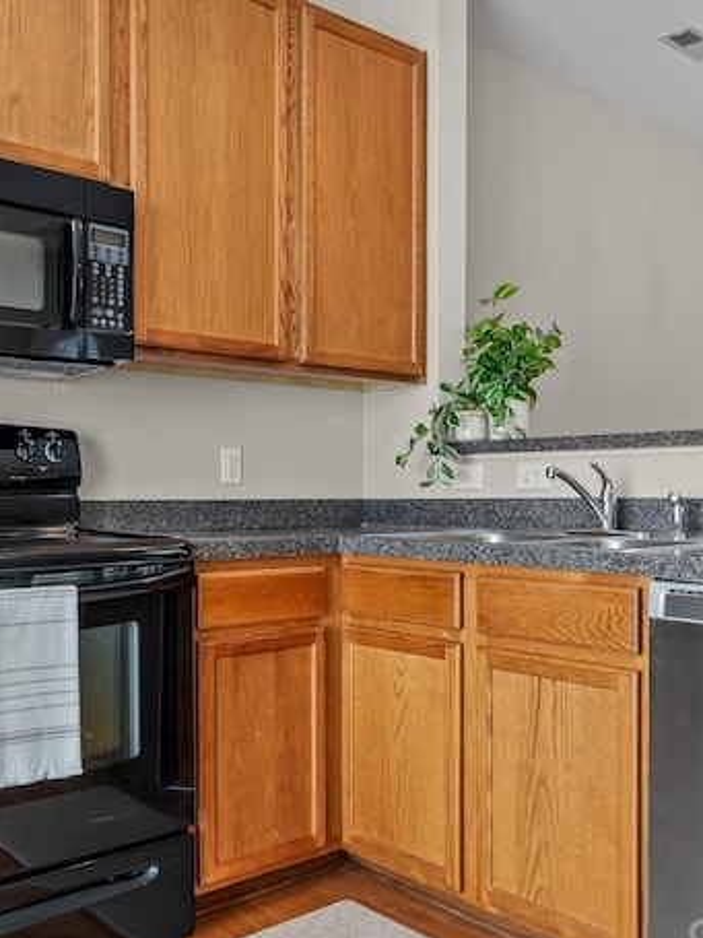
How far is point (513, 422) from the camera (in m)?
2.848
